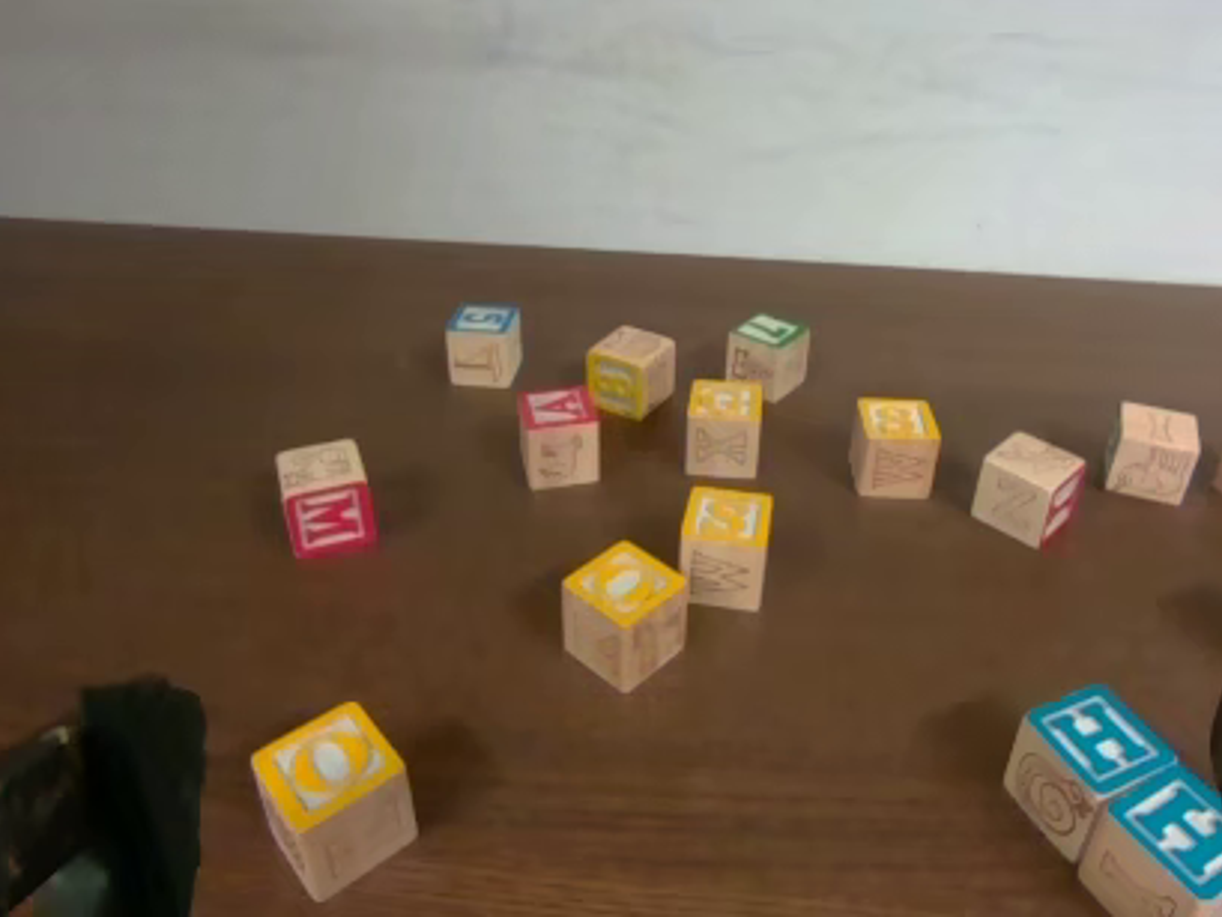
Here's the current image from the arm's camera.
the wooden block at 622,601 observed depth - 0.309 m.
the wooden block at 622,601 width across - 0.043 m.
